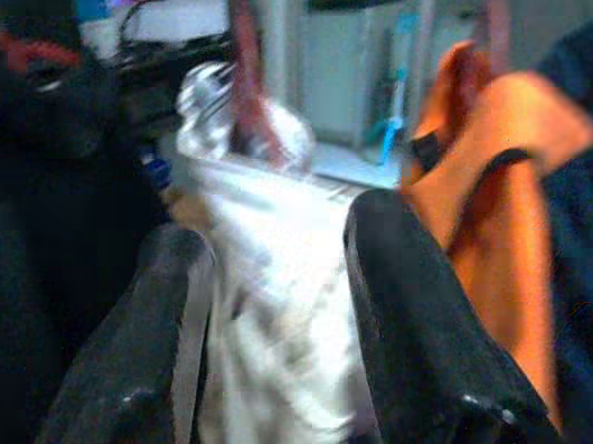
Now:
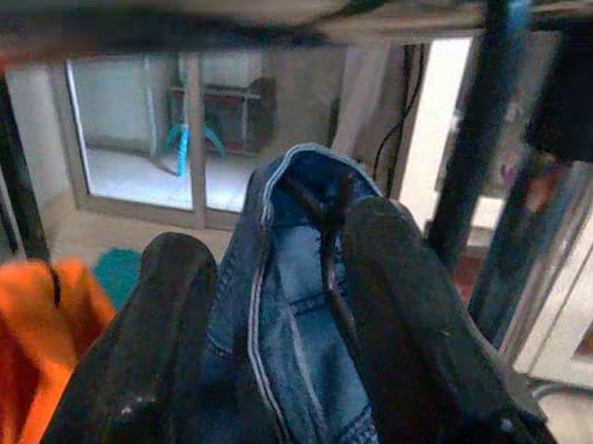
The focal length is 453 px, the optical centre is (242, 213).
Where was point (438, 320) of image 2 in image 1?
on the gripper
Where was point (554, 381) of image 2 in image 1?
out of view
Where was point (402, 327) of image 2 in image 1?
on the gripper
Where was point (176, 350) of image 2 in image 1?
on the gripper
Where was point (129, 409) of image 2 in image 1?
on the gripper
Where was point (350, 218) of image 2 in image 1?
on the gripper
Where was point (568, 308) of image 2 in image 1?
out of view
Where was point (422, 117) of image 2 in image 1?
out of view
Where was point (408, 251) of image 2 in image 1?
on the gripper
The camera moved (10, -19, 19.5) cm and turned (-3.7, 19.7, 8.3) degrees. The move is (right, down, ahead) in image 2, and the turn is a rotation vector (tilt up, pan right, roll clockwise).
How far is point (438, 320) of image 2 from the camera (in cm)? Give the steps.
Match in image 1: it moves with the camera, so can't triangulate
Depth by eye ≈ 6.5 cm
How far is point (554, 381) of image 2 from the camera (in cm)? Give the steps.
Match in image 1: out of view, so can't triangulate
Depth by eye ≈ 97.4 cm
